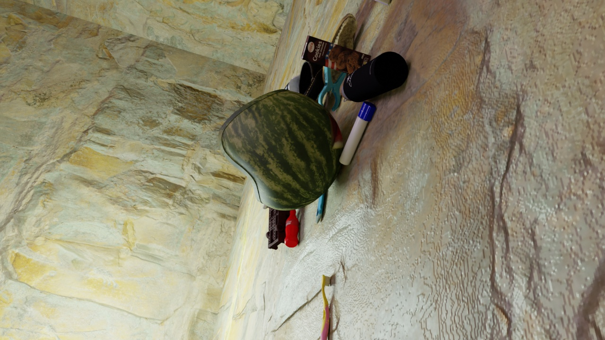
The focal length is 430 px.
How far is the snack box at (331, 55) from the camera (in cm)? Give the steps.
Opposite edges: (305, 40), (369, 60)
True size across the view ≈ 14.5 cm
Size in pixels = √((369 - 305)² + (60 - 40)²) = 67 px
Distance = focal length · true size / size in pixels = 430 · 14.5 / 67 = 93.1 cm
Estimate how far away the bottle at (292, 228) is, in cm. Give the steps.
Opposite edges: (293, 209), (291, 247)
True size across the view ≈ 10.3 cm
Size in pixels = √((293 - 291)² + (247 - 209)²) = 38 px
Distance = focal length · true size / size in pixels = 430 · 10.3 / 38 = 116.6 cm
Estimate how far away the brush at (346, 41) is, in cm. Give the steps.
Opposite edges: (355, 18), (331, 73)
True size across the view ≈ 15.3 cm
Size in pixels = √((355 - 331)² + (73 - 18)²) = 60 px
Distance = focal length · true size / size in pixels = 430 · 15.3 / 60 = 109.7 cm
